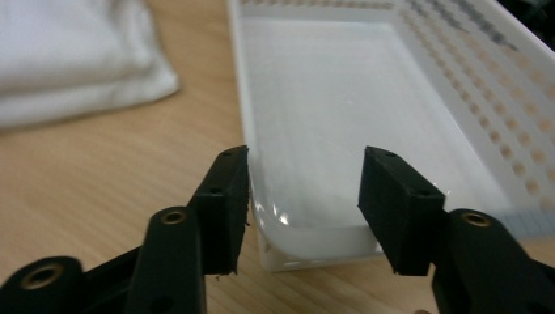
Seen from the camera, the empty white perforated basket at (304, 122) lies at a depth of 0.235 metres.
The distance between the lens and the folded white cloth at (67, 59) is 0.188 metres.
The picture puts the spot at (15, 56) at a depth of 0.178 metres.
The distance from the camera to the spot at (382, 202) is 0.084 metres.
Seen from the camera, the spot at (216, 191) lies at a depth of 0.074 metres.
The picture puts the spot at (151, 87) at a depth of 0.223 metres.
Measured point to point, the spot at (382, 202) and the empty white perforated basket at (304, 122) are 0.156 metres apart.
